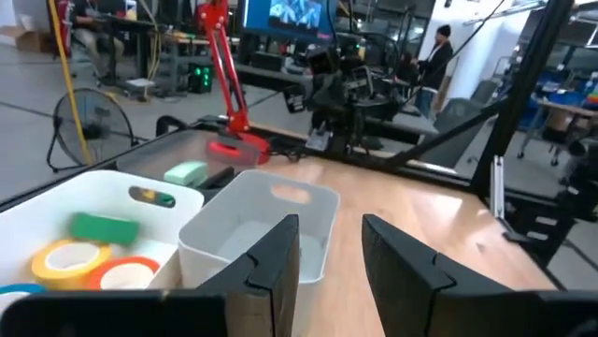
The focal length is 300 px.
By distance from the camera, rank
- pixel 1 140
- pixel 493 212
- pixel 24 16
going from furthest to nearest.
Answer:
pixel 24 16 → pixel 1 140 → pixel 493 212

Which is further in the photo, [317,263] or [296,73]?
[296,73]

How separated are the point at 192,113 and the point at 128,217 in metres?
3.765

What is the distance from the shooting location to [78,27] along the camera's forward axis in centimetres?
401.4

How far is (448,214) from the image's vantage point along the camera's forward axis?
1.997 ft

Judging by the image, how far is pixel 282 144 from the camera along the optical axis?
772 mm

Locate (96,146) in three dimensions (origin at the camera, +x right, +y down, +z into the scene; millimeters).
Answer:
(-1375, -168, 2015)

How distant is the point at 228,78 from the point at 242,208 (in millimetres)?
339

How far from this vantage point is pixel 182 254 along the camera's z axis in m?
0.258

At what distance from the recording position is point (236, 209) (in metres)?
0.415

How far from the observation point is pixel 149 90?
13.624 ft

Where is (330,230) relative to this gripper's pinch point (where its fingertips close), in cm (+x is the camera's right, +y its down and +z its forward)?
(2.5, 5.2, 25.6)

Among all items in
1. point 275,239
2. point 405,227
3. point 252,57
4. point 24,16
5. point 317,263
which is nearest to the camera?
point 275,239

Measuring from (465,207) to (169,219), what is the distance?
59.5 centimetres

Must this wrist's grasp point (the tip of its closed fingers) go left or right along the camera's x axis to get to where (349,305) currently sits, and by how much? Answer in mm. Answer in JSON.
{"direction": "right", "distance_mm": 44}

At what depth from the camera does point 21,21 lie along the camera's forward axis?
4.383 metres

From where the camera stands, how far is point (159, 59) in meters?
4.407

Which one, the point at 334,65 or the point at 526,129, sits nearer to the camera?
the point at 334,65

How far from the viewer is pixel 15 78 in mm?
3737

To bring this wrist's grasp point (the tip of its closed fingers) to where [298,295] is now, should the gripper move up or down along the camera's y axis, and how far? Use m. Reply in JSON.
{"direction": "down", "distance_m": 0.083}

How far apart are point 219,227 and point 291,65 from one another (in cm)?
98.4

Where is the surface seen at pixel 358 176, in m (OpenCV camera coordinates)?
(0.132, 0.011, 0.705)

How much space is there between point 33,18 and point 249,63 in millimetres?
5331

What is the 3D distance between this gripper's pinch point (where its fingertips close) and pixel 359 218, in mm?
428

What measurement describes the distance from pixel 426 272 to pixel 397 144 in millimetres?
1026

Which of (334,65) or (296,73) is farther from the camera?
(296,73)

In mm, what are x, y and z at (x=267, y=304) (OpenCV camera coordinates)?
(-6, 25, 56)
